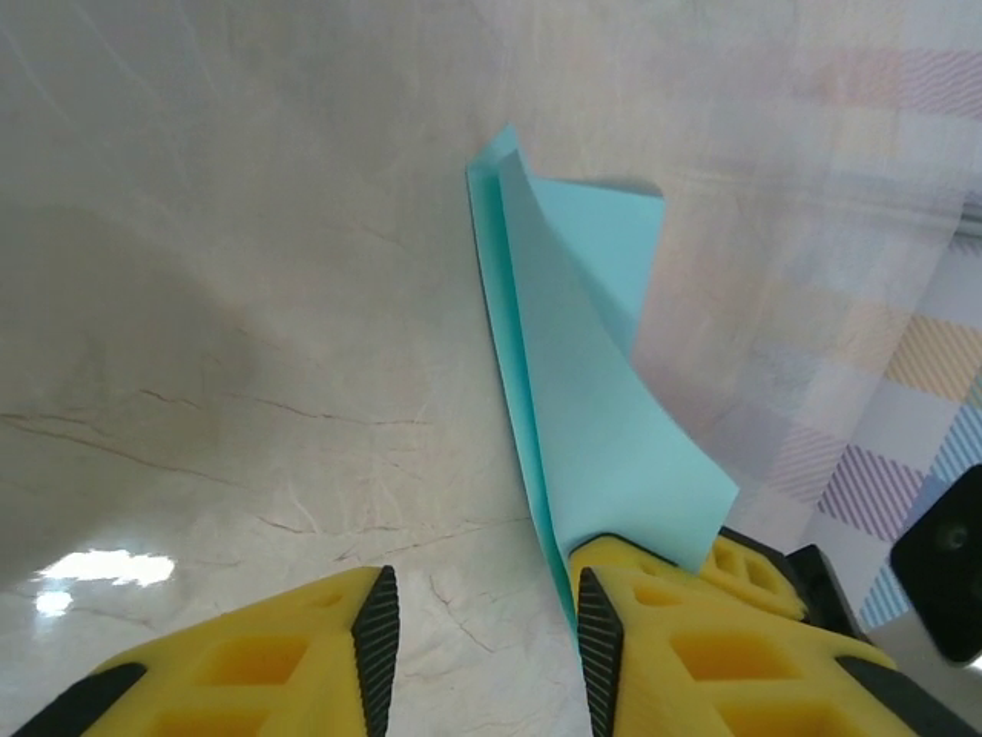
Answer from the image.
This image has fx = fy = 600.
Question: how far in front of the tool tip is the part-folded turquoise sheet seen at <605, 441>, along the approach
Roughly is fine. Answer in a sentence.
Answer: Along the tool axis, the part-folded turquoise sheet seen at <605, 441> sits beyond the tool tip by 5 cm.

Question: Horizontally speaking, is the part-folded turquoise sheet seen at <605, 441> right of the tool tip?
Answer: yes

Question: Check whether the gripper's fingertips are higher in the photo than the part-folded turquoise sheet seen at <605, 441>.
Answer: No.

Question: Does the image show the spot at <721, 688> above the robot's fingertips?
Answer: No.

